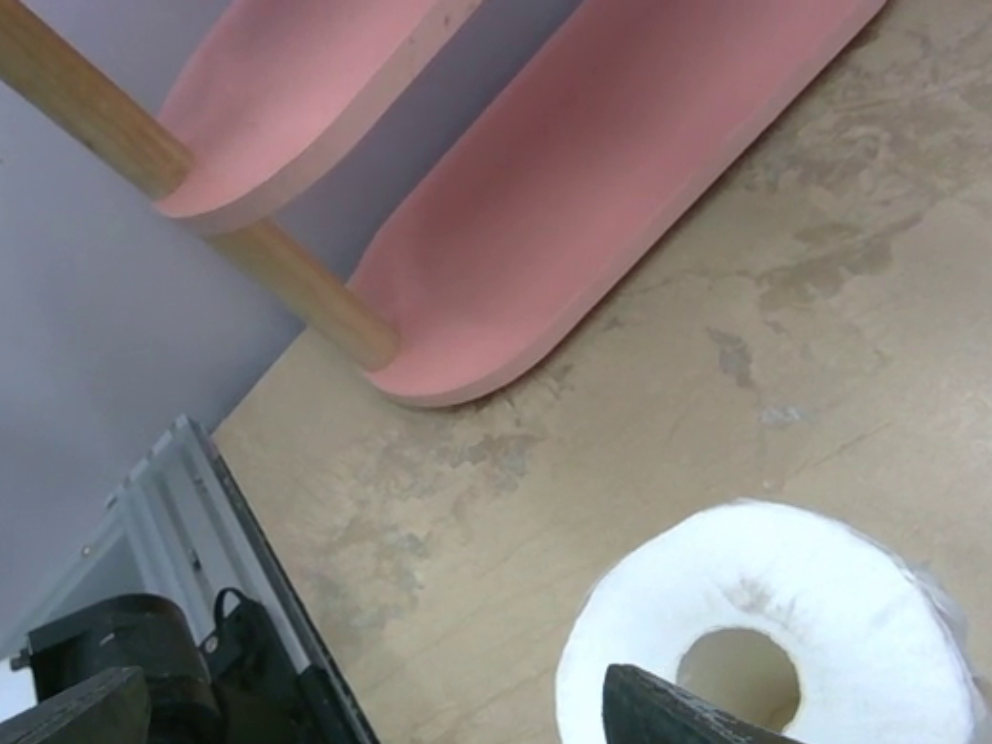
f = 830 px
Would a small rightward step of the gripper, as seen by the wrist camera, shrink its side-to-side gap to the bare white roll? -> Yes.
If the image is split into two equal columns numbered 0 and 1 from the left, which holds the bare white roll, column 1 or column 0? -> Column 1.
